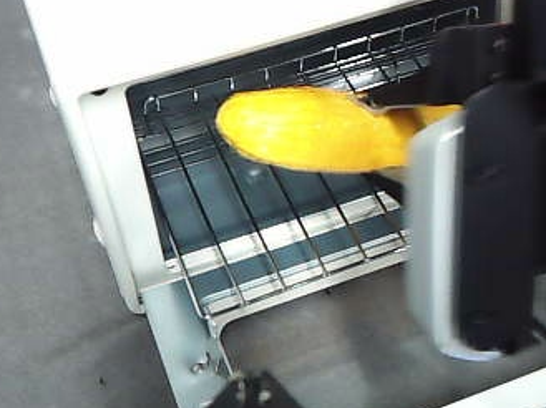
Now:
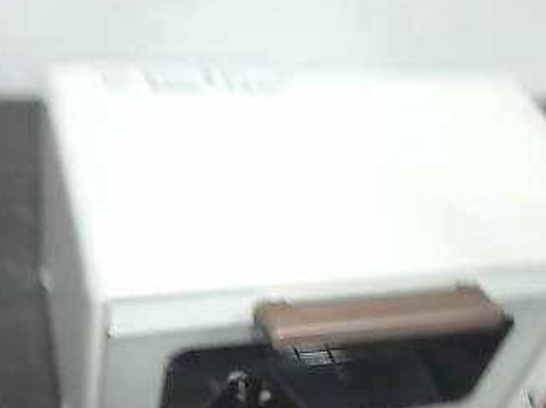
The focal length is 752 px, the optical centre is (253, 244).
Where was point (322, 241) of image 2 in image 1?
out of view
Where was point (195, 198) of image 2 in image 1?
out of view
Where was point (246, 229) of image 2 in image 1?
out of view
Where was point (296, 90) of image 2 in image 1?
out of view
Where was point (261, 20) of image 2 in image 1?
out of view
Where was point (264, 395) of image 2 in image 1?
on the gripper
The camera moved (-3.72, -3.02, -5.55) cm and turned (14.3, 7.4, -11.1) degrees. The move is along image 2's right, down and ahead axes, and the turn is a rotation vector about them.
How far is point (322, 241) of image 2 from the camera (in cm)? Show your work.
Same point in image 1: out of view, so can't triangulate
Depth ~ 40.2 cm
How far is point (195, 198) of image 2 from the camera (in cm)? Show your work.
Same point in image 1: out of view, so can't triangulate
Depth ~ 41.0 cm
